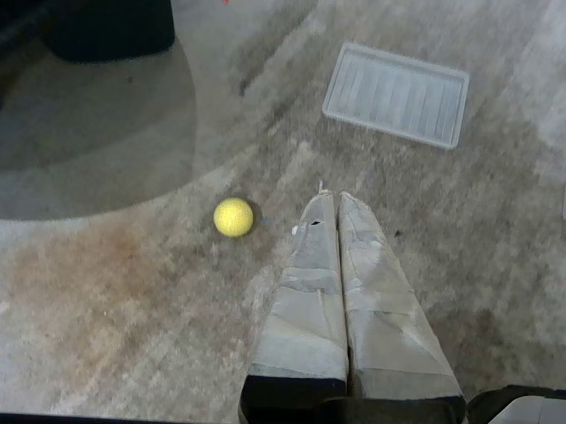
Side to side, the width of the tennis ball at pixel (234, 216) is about 66 mm.
